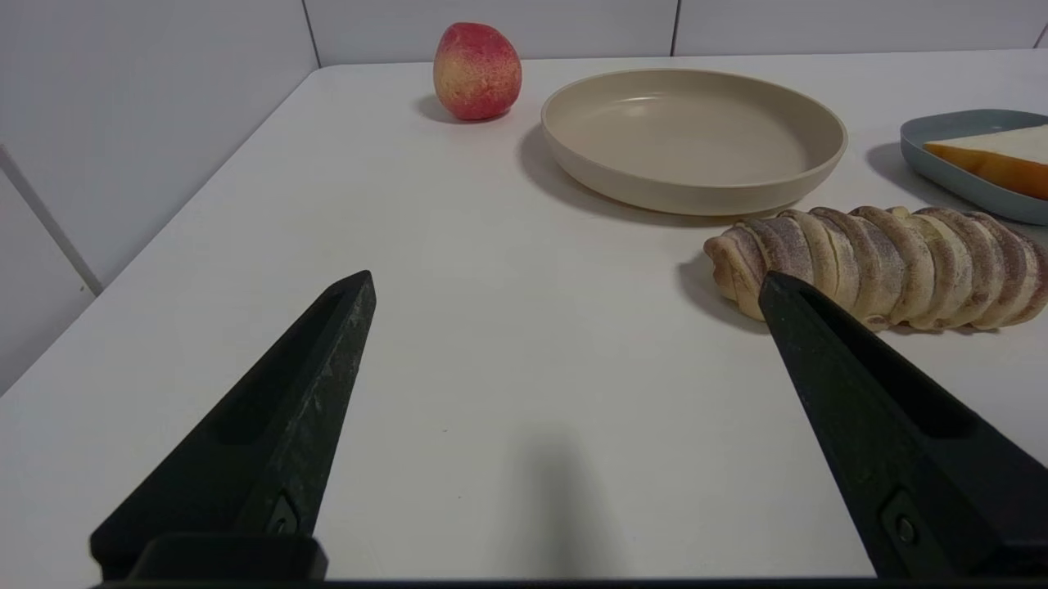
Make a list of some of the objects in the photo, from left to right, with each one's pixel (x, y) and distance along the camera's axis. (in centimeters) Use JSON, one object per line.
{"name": "red peach", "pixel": [477, 74], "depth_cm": 42.4}
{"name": "beige round plate", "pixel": [685, 141], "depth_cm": 40.6}
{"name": "brown striped bread", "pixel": [933, 268], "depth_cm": 23.4}
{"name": "blue gray plate", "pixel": [1003, 202], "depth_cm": 30.9}

